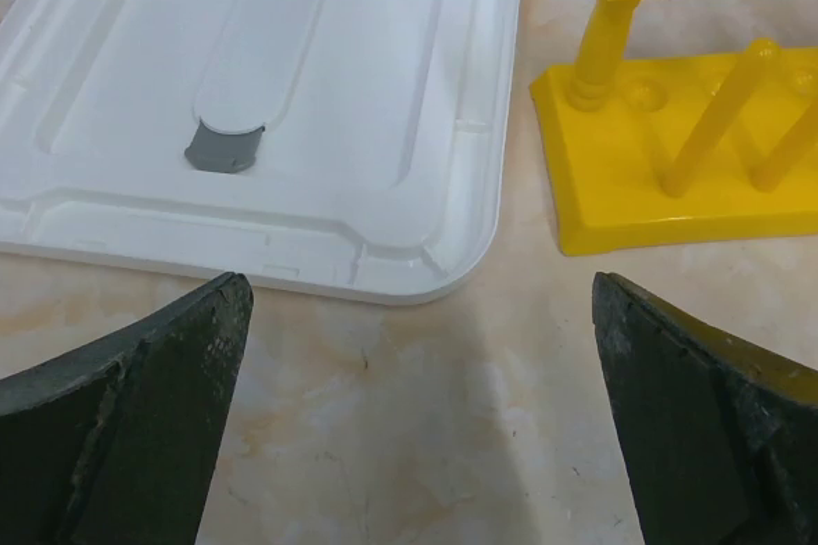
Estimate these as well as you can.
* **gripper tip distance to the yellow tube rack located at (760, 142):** 14.8 centimetres
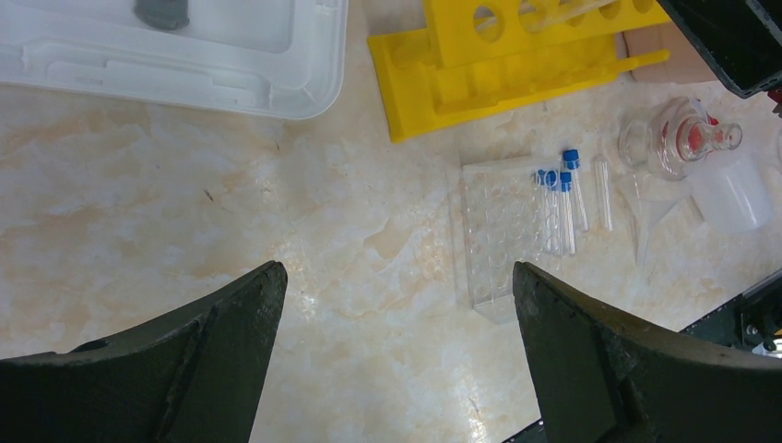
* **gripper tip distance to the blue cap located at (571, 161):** 28.6 centimetres
